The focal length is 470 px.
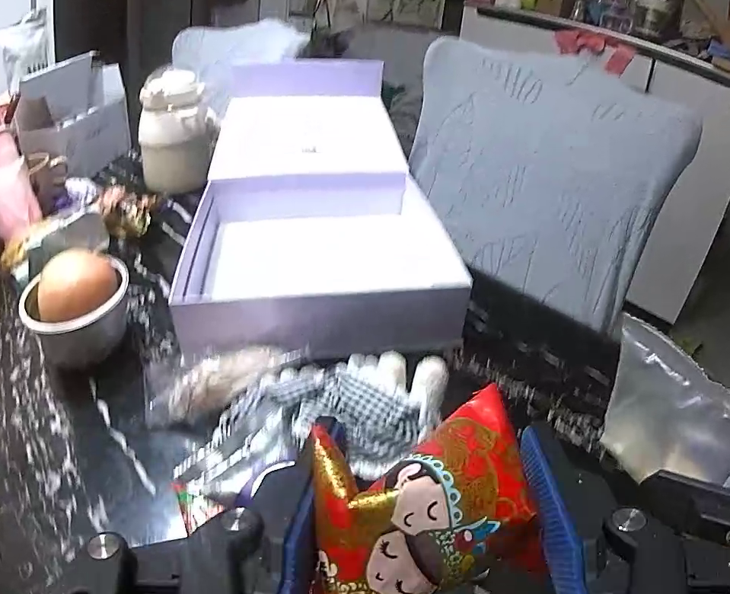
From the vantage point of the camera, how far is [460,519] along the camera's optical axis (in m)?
0.09

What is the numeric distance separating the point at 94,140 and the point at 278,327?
542 millimetres

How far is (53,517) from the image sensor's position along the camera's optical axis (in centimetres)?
22.1

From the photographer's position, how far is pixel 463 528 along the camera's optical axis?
0.09m

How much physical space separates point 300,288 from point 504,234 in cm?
36.9

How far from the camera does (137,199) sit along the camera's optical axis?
498 mm

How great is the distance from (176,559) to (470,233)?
2.189 ft

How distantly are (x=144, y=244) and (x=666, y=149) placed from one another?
25.70 inches

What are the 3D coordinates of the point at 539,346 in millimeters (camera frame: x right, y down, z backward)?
(145, 42, -371)

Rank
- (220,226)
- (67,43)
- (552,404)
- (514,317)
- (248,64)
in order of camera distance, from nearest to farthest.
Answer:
(552,404), (514,317), (220,226), (248,64), (67,43)

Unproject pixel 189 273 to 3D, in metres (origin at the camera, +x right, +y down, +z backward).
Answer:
(-0.146, -0.020, -0.366)

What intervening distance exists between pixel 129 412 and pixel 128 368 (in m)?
0.05

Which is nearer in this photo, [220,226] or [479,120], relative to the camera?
[220,226]

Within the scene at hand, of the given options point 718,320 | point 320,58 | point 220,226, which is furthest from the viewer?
point 320,58

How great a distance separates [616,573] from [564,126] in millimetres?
668

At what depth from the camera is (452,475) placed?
0.295 feet

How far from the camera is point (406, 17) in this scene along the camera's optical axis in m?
2.25

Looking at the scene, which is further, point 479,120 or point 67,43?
point 67,43

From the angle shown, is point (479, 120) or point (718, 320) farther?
point (718, 320)

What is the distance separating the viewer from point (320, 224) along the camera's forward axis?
513mm

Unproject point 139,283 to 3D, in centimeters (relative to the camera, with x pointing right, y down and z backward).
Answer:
(-22.2, -1.4, -42.1)

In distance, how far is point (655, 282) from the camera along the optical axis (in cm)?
148.1

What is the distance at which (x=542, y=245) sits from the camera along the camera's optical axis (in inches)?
24.88
